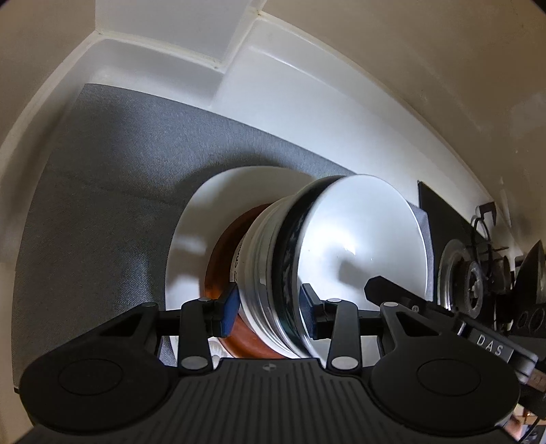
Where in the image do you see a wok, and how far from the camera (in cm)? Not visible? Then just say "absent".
absent
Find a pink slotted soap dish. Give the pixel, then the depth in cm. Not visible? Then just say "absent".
absent
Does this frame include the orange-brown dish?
Yep.
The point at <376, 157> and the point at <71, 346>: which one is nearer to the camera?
The point at <71, 346>.
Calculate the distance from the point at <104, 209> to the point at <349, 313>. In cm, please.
Around 19.1 cm.
